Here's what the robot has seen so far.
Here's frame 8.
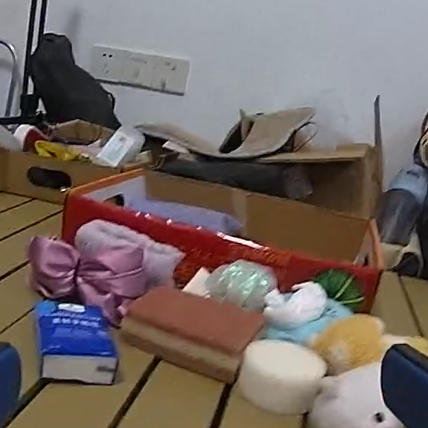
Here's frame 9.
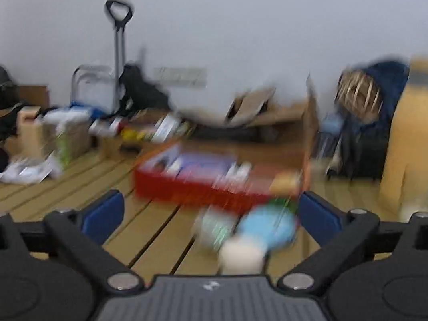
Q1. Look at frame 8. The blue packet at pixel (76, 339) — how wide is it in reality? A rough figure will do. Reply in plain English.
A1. My estimate is 5 cm.

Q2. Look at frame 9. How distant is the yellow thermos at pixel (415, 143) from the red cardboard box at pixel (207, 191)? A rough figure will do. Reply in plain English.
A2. approx 42 cm

